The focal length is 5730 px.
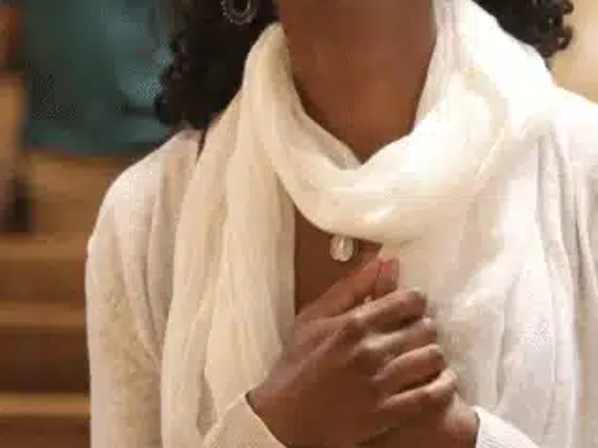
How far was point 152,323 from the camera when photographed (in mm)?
4052

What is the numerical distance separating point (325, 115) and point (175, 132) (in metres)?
0.34

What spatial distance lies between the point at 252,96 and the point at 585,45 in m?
6.24

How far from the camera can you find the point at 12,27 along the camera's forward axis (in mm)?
11173

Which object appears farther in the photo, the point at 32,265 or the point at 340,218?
the point at 32,265

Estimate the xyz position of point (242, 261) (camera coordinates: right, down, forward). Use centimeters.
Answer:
(-4, 3, 388)

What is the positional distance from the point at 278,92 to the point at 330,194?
0.50ft

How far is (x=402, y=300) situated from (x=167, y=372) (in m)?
0.27

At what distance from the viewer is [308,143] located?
152 inches

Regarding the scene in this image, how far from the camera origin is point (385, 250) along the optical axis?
3832 mm

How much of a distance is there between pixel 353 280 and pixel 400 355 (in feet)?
0.25

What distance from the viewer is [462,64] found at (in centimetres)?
390

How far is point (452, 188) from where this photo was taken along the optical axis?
377 centimetres

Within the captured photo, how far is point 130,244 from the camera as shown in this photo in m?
4.06

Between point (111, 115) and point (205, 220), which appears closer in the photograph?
point (205, 220)

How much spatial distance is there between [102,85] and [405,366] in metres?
7.11

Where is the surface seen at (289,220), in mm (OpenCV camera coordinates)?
(-6, -3, 3915)

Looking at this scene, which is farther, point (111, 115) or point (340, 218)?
point (111, 115)

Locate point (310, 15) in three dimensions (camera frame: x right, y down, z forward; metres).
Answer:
(0.01, -0.14, 3.86)

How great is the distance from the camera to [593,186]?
3.98 m

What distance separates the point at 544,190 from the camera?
3.93 meters
